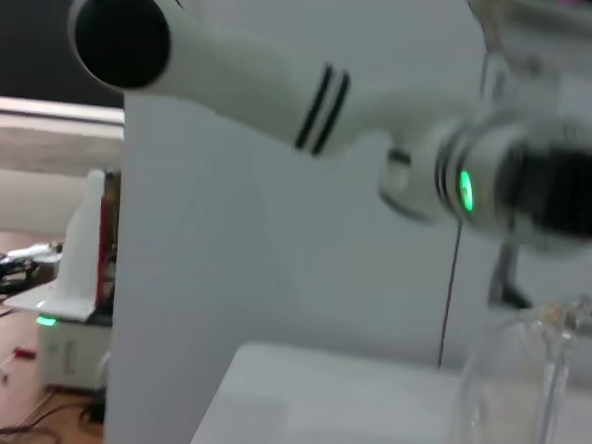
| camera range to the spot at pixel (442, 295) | 78.8 centimetres |
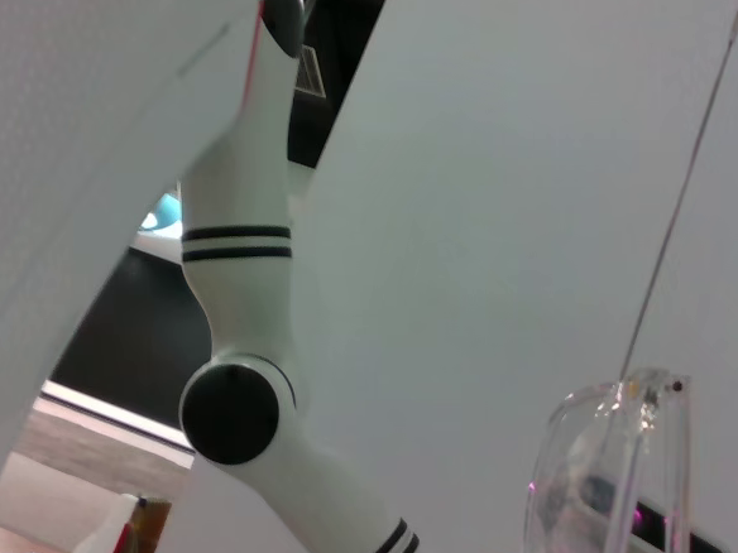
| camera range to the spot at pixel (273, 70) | 46.9 centimetres |
